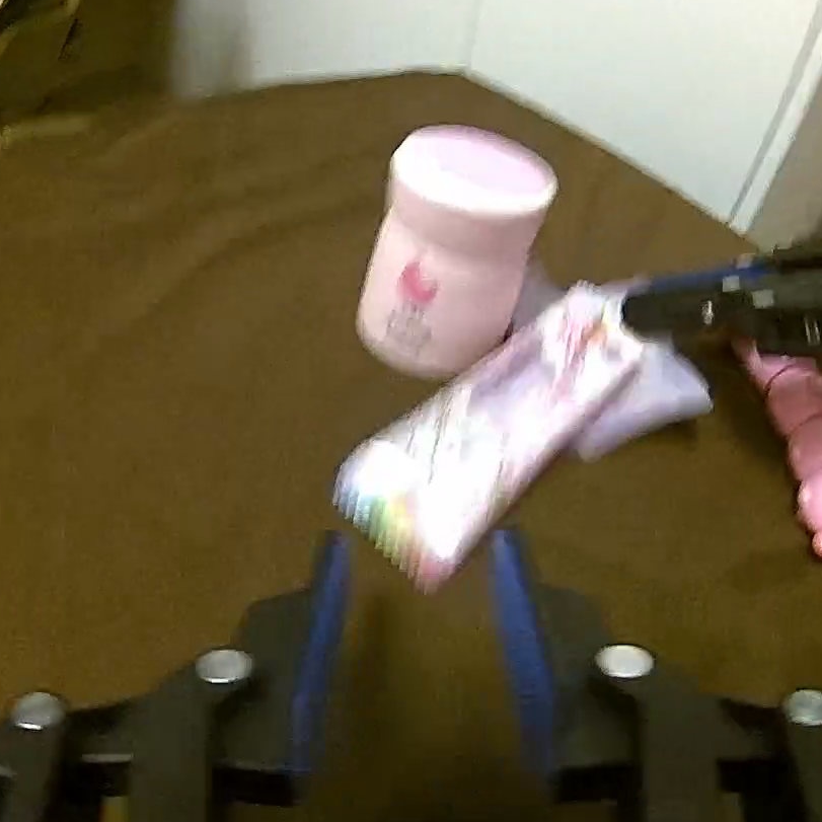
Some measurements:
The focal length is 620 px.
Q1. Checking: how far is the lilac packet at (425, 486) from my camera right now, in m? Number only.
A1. 0.169

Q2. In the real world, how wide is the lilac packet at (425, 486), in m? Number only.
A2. 0.037

